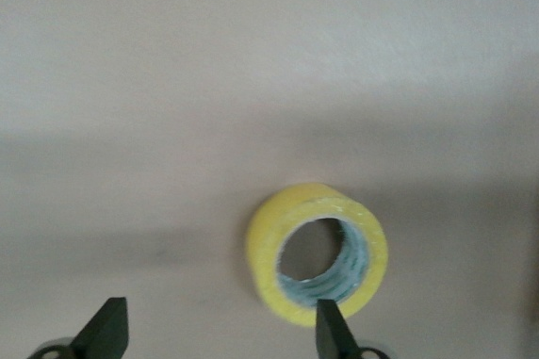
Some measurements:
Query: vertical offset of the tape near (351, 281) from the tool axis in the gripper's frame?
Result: 31 millimeters down.
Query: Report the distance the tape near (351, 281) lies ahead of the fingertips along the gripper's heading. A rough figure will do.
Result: About 142 millimeters.
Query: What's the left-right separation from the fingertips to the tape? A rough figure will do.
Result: 100 millimeters to the right.
